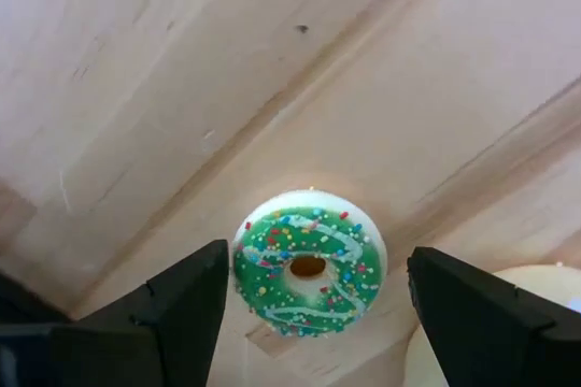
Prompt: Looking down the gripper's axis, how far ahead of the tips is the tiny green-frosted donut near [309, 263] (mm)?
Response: 8 millimetres

